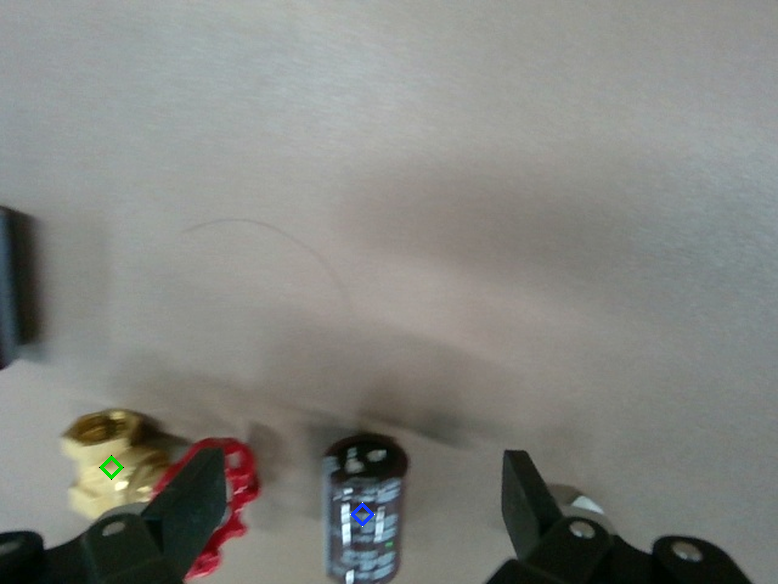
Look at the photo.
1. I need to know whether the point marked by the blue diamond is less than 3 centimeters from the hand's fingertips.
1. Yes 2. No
1. Yes
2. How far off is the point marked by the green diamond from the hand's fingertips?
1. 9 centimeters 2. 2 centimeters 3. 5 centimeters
1. 9 centimeters
